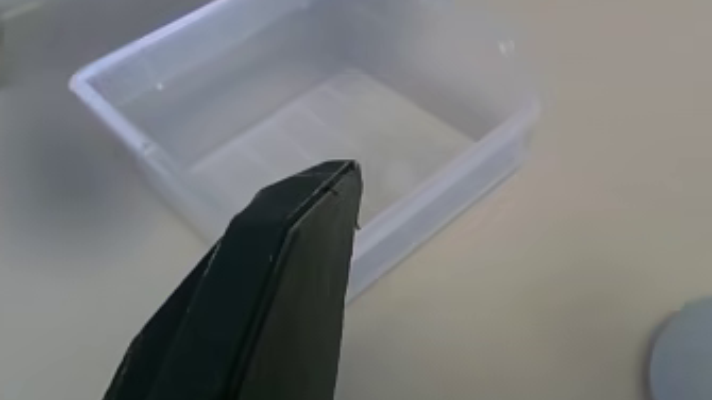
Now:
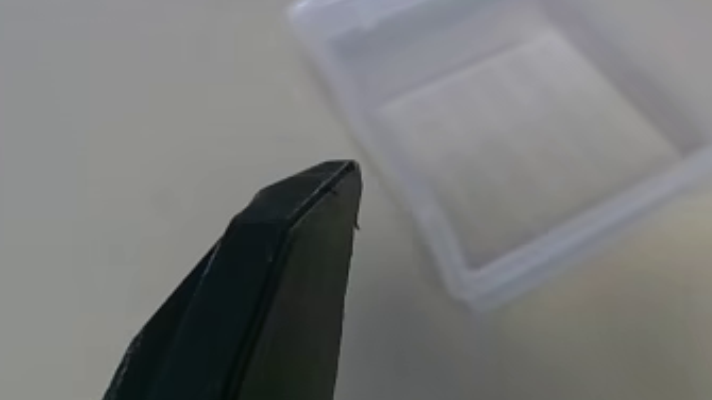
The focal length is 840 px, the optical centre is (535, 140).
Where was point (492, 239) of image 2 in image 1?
hidden
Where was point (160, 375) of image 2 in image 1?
on the gripper
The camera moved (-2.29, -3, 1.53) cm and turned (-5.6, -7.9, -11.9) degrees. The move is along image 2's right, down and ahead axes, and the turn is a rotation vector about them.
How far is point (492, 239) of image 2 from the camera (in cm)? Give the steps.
Same point in image 1: hidden, so can't triangulate
Estimated depth ≈ 24.0 cm
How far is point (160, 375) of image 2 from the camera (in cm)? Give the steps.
Same point in image 1: it moves with the camera, so can't triangulate
Estimated depth ≈ 7.8 cm
